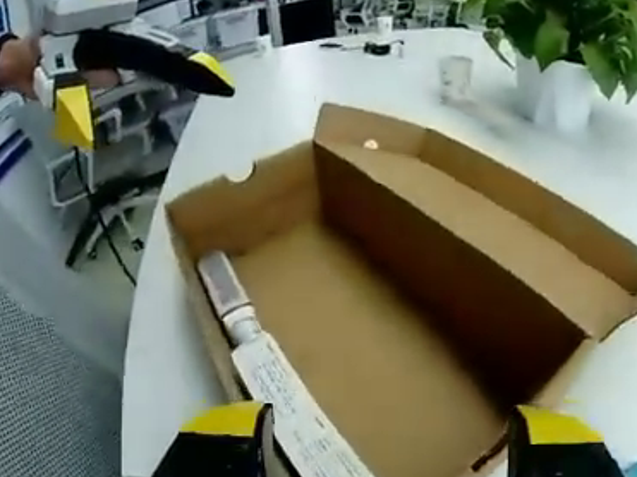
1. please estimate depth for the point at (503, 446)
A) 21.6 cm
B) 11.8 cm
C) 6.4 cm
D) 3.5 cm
B)
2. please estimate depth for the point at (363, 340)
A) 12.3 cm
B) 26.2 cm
B)
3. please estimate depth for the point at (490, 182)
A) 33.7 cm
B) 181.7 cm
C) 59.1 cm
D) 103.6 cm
A)
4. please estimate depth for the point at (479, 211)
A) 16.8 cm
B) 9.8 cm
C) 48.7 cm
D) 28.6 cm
D)
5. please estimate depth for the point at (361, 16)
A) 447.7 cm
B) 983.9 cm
A)
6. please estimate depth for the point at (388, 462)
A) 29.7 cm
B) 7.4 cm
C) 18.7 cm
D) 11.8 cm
C)
